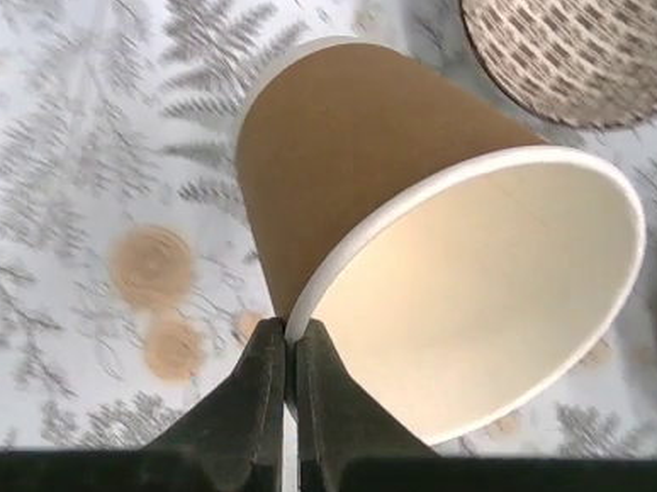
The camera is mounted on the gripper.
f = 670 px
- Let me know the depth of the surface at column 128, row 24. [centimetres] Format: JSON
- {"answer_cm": 31.5}
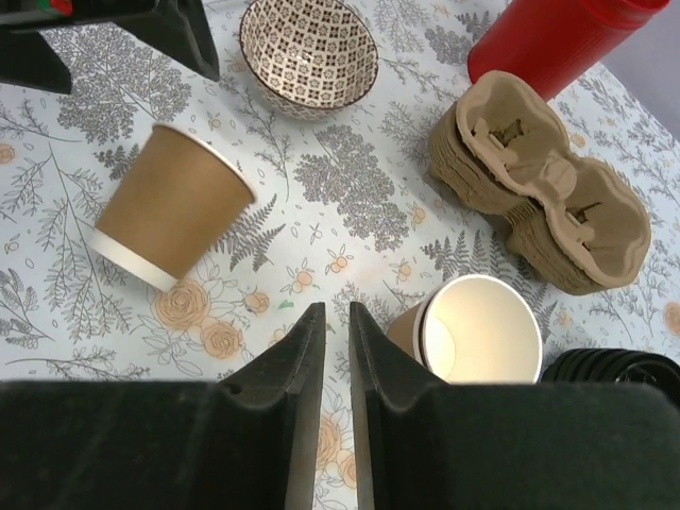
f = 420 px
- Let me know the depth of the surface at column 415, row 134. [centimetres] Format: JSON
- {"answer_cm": 42.5}
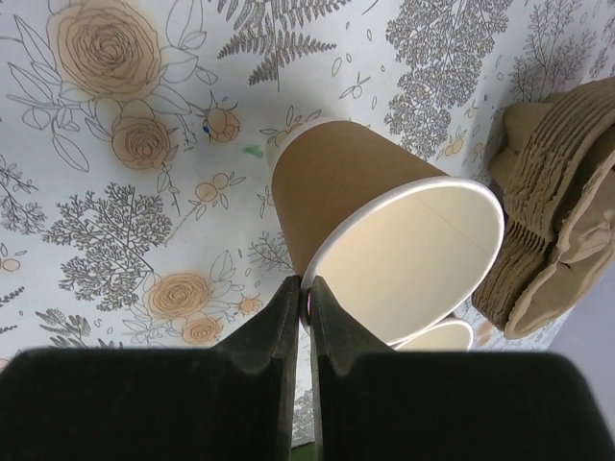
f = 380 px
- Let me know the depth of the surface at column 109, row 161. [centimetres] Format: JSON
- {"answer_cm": 17.8}
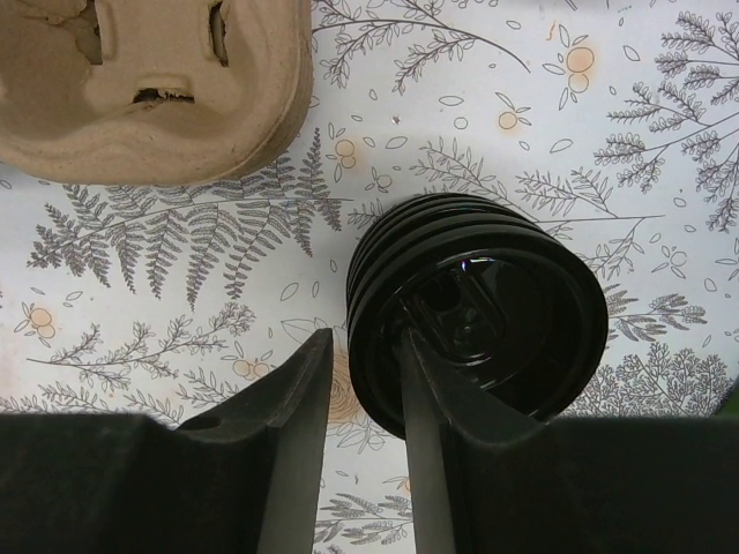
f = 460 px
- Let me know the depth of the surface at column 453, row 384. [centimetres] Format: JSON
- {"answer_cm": 9.5}
